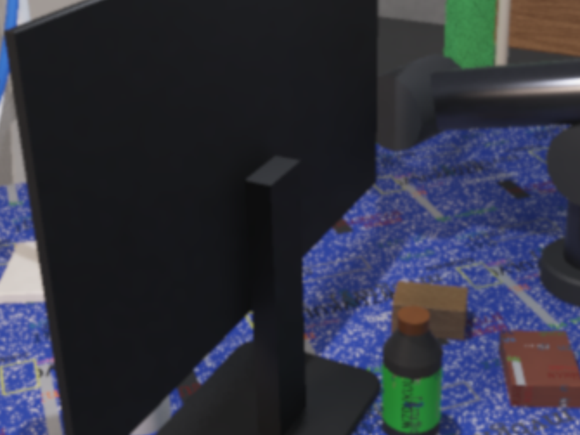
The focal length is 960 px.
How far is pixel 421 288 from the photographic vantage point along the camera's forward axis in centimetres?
110.7

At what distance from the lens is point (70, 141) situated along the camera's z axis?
0.602m

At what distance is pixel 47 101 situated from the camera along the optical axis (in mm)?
576

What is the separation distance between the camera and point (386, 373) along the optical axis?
3.006ft

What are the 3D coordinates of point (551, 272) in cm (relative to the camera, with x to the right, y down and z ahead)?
(31.1, 6.6, 114.5)

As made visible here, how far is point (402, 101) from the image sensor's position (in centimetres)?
111.8

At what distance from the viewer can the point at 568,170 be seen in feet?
3.549

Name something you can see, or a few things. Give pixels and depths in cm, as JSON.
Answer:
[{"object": "monitor", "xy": [205, 200], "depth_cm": 76.7}, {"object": "bottle", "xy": [411, 380], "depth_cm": 90.1}, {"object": "box", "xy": [541, 370], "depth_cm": 98.7}, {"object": "block", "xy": [438, 304], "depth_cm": 107.8}]

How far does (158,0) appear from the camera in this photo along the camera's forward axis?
0.655m

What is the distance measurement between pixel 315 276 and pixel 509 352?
28.8 centimetres

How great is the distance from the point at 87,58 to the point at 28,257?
695mm

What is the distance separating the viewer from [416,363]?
89.5cm

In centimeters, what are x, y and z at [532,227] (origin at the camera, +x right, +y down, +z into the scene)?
(33.1, 1.4, 130.7)
